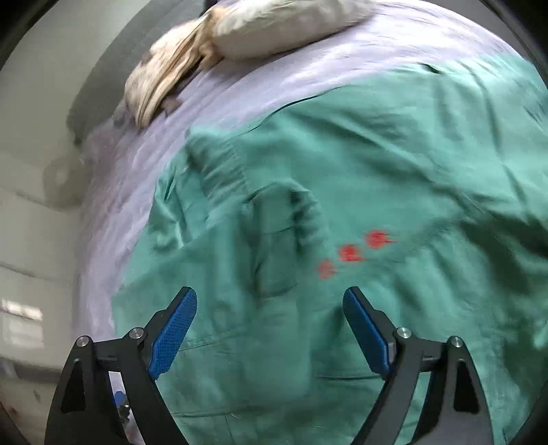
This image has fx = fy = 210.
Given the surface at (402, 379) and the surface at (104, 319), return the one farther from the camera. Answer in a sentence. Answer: My answer is the surface at (104, 319).
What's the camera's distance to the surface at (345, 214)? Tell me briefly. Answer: Roughly 6.1 inches from the viewpoint.
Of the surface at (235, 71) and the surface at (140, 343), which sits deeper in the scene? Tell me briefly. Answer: The surface at (235, 71).
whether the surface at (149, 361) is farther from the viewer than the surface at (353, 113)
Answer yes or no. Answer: No
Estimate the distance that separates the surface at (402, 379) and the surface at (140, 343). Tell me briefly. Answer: About 4.0 inches apart.
